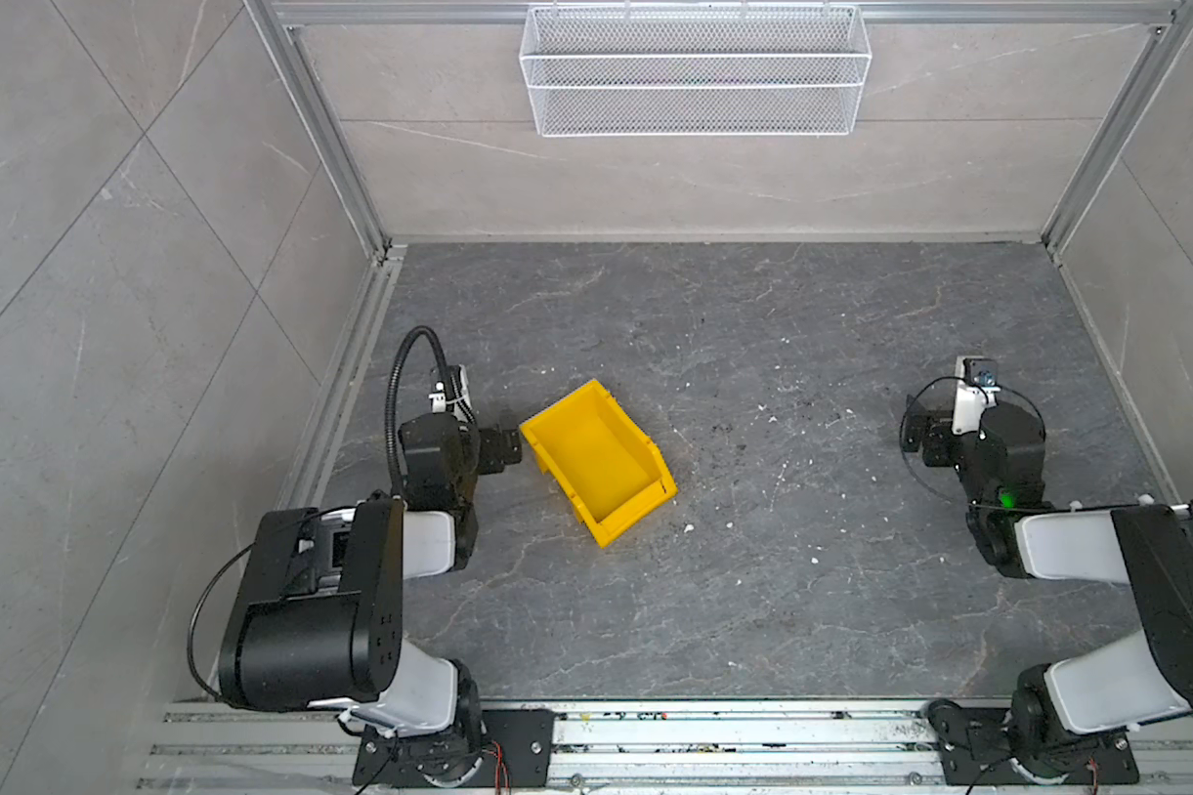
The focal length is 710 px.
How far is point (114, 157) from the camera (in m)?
0.712
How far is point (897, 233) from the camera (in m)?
1.279
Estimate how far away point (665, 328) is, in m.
1.119
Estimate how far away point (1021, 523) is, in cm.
68.1
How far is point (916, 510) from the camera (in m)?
0.930
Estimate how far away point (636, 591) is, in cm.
85.7
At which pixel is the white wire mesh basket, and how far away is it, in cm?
(578, 80), 90.4 cm
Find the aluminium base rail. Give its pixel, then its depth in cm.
(222, 775), 73.4 cm
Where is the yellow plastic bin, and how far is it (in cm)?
(619, 476), 95.9 cm
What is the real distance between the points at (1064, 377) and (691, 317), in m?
0.566
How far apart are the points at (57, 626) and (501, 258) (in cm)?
72.4
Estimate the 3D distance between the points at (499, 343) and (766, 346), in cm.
41.2
